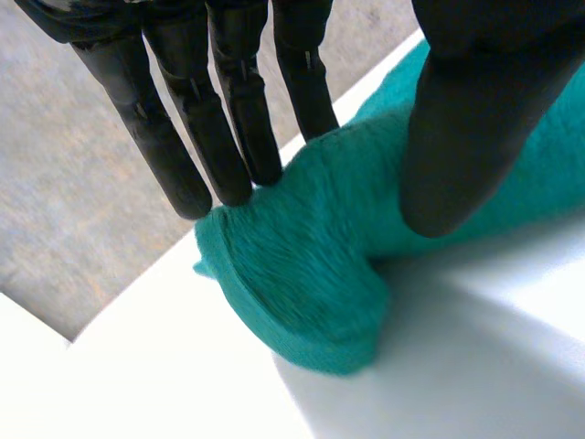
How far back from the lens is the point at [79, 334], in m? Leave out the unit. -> 0.597
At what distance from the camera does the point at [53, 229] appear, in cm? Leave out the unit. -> 56.0
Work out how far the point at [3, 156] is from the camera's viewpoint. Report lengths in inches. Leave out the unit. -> 20.6
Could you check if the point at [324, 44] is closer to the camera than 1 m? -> yes
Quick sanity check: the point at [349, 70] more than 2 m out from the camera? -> no
